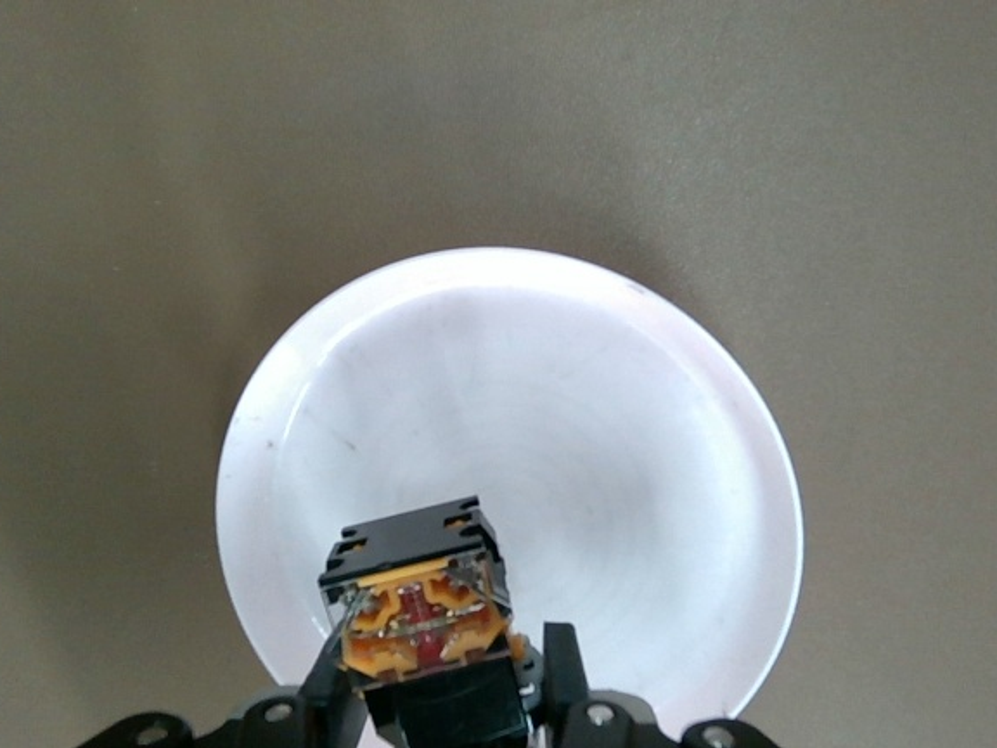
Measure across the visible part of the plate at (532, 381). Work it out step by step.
Real span ≈ 18.0 cm
Opposite edges: (226, 442), (801, 519)
Span in pixels = √((801 − 226)² + (519 − 442)²) = 580 px
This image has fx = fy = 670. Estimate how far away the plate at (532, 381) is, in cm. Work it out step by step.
Distance = focal length × real span / span in pixels = 670 × 18.0 / 580 = 20.8 cm
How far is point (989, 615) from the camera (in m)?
0.21
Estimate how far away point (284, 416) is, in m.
0.22
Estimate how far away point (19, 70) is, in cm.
21.6
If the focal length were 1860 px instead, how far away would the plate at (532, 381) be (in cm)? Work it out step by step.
Distance = focal length × real span / span in pixels = 1860 × 18.0 / 580 = 57.7 cm
